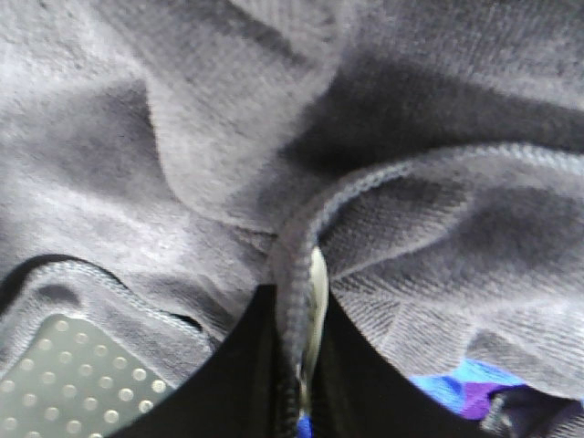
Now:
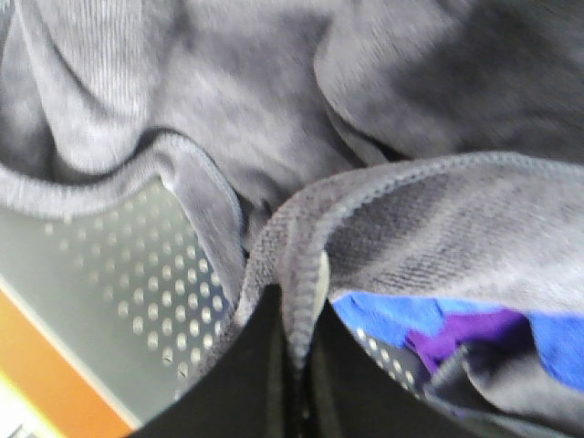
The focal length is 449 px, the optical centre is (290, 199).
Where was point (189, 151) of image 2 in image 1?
[82, 272]
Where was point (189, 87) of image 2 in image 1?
[37, 207]
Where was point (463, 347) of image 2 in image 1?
[497, 399]
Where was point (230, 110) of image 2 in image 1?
[97, 223]
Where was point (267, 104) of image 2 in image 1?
[135, 212]
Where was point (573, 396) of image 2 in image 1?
out of view
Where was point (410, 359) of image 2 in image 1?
hidden
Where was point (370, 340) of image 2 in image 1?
hidden
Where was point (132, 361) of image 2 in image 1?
out of view
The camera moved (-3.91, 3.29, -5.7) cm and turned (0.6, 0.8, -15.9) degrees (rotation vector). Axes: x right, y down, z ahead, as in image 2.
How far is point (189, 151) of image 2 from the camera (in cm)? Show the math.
In image 1: (82, 272)
Lens distortion: small
With the camera's turn undone = (82, 272) rotated by (-0.6, -0.8, 15.9) degrees = (61, 216)
Shift in x = 61 - 189 = -128 px
Pixels from centre = 61 - 290 = -229 px
Depth = (focal length * move right - pixels from centre * move ahead) / shift = (449 * (-3.91) - (-229) * (-5.7)) / (-128) = (-1755.59 - 1305.3) / (-128) = -3060.89 / (-128) = 23.9 cm
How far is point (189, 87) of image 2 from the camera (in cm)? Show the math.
In image 1: (37, 207)
Lens distortion: small
With the camera's turn undone = (37, 207) rotated by (-0.6, -0.8, 15.9) degrees = (36, 141)
Shift in x = 36 - 189 = -153 px
Pixels from centre = 36 - 290 = -254 px
Depth = (focal length * move right - pixels from centre * move ahead) / shift = (449 * (-3.91) - (-254) * (-5.7)) / (-153) = (-1755.59 - 1447.8) / (-153) = -3203.39 / (-153) = 20.9 cm
